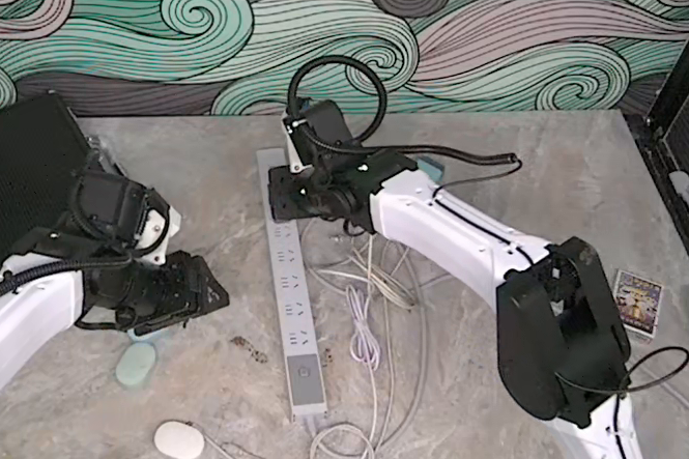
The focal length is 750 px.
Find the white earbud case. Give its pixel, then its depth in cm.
(179, 439), 87.6 cm
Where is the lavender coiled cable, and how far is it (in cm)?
(364, 343), 95.5 cm
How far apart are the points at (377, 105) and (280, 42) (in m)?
0.329
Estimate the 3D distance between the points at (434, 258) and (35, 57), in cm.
75.8
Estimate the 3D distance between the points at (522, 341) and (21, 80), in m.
0.910
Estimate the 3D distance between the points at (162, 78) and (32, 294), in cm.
70.7
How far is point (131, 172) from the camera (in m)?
1.162
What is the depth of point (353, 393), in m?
0.935
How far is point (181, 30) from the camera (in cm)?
115.5
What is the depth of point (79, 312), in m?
0.637
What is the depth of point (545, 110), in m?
1.265
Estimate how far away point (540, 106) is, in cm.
126.4
